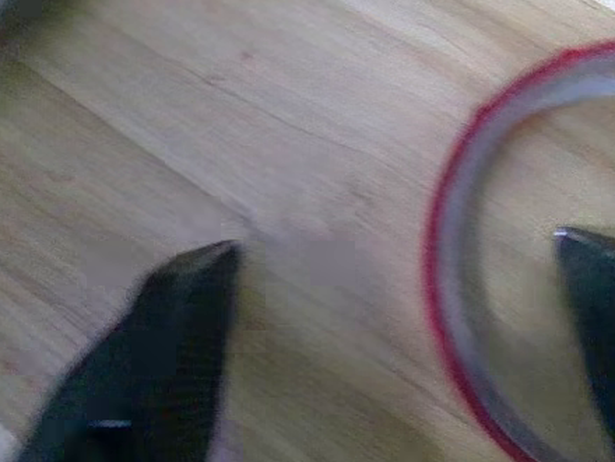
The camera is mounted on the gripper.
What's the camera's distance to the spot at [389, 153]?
107 mm or so.
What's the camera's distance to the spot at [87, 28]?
121 mm or so.
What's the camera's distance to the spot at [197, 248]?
100 mm or so.
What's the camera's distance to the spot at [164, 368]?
69 mm or so.
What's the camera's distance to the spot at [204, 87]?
115 mm or so.
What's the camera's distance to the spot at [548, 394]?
94 mm or so.
